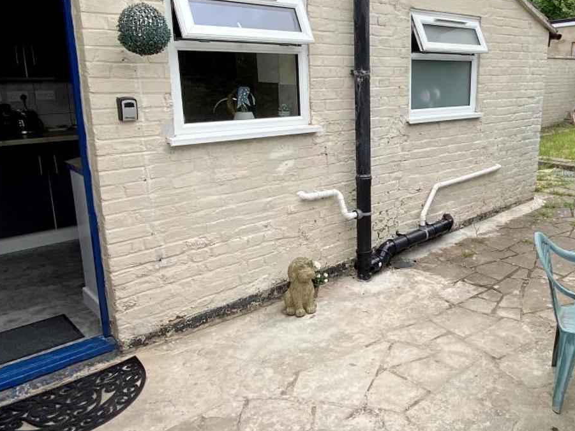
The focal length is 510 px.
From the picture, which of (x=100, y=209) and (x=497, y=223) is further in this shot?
(x=497, y=223)

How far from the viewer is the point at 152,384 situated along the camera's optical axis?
11.3 ft

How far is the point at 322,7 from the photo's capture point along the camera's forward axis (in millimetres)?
4022

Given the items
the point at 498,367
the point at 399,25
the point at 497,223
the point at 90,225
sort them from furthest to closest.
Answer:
the point at 497,223 > the point at 399,25 > the point at 90,225 > the point at 498,367

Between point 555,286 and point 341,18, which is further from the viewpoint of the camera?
point 341,18

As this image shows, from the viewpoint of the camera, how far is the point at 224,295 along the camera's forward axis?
4.16 metres

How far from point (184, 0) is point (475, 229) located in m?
4.01

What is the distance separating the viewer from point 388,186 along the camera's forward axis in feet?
16.1

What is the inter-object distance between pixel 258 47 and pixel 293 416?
8.22 ft

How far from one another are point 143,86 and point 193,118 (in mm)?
403

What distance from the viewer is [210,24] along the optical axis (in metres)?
3.54

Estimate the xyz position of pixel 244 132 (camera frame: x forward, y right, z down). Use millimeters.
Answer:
(3926, -261, -621)

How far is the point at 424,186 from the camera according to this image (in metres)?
5.29

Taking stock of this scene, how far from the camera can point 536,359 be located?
3.10 metres

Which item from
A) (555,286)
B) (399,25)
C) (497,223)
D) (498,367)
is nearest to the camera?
(555,286)

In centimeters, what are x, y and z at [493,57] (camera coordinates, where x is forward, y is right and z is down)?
(555, 244, -189)

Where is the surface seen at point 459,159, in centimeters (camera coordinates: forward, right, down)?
(556, 199, -65)

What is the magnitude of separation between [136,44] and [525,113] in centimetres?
498

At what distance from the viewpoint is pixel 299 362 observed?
3.46 m

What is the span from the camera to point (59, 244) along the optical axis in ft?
19.8

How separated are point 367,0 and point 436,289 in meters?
2.50

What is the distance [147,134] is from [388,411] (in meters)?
2.23

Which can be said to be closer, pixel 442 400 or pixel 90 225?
pixel 442 400
